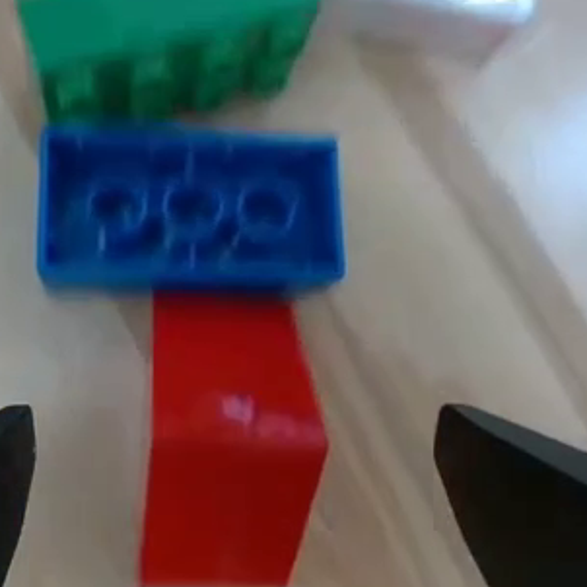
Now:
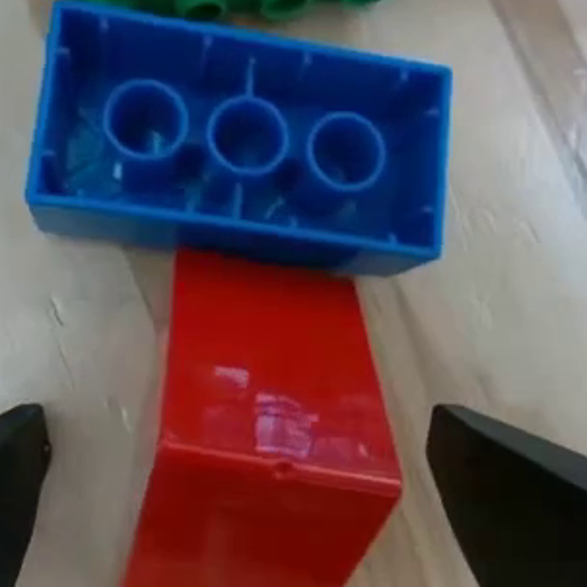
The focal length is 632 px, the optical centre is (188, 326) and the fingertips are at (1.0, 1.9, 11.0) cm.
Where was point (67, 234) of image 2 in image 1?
[69, 294]
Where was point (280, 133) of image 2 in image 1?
[217, 201]
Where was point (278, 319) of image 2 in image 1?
[230, 337]
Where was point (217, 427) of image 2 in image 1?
[192, 421]
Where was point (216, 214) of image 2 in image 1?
[178, 267]
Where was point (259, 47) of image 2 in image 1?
[189, 141]
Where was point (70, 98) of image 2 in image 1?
[59, 195]
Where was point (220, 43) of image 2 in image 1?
[161, 142]
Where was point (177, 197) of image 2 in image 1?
[147, 257]
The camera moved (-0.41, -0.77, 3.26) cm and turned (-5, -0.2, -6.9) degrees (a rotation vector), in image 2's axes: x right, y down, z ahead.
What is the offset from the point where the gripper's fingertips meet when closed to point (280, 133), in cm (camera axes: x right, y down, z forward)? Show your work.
Same point in image 1: (217, 201)
Lens distortion: small
With the camera's turn undone = (217, 201) rotated by (5, 0.2, 6.9) degrees = (238, 147)
Shift in x = 238 - 280 = -42 px
Pixels from centre = 238 - 188 = 50 px
Depth = (focal length * move right - pixels from centre * move ahead) / shift = (632 * (-0.41) - 50 * 3.26) / (-42) = (-259.12 - 163) / (-42) = -422.12 / (-42) = 10.1 cm
Right of the camera = (x - centre x) * depth / focal length = (280 - 188) * 10.1 / 632 = 1.5 cm
Down from the camera = (y - centre y) * depth / focal length = (133 - 326) * 10.1 / 632 = -3.1 cm
From the fingertips = (right, down, depth) - fingertips = (1.5, -3.1, 10.1) - (1.0, 1.9, 11.0) = (0.5, -5.0, -0.9) cm
If I closed now, would that point be between the fingertips? no
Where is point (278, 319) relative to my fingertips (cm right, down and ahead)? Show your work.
Same point in image 1: (230, 337)
Lens distortion: small
With the camera's turn undone = (230, 337) rotated by (5, 0.2, 6.9) degrees = (234, 287)
Shift in x = 234 - 278 = -44 px
Pixels from centre = 234 - 188 = 46 px
Depth = (focal length * move right - pixels from centre * move ahead) / shift = (632 * (-0.41) - 46 * 3.26) / (-44) = (-259.12 - 149.96) / (-44) = -409.08 / (-44) = 9.3 cm
Right of the camera = (x - centre x) * depth / focal length = (278 - 188) * 9.3 / 632 = 1.3 cm
Down from the camera = (y - centre y) * depth / focal length = (319 - 326) * 9.3 / 632 = -0.1 cm
From the fingertips = (right, down, depth) - fingertips = (1.3, -0.1, 9.3) - (1.0, 1.9, 11.0) = (0.3, -2.0, -1.7) cm
If I closed now, would that point be between the fingertips? no
